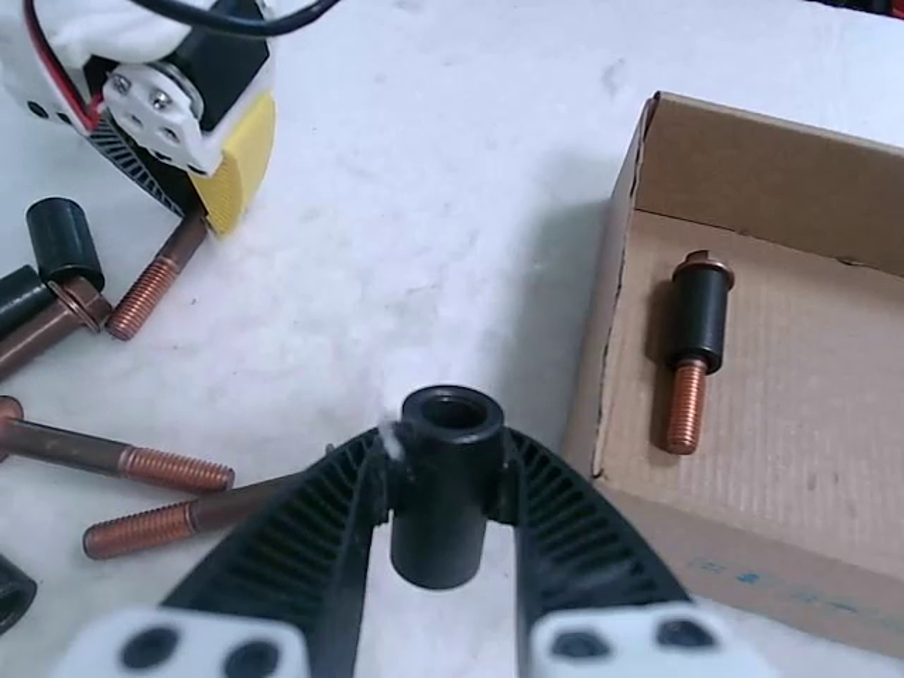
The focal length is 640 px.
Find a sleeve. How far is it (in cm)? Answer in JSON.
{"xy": [449, 495], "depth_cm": 11.7}
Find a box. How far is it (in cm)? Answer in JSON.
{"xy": [791, 178], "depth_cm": 22.4}
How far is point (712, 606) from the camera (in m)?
0.17
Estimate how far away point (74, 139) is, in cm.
25.4
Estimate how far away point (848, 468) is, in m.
0.20
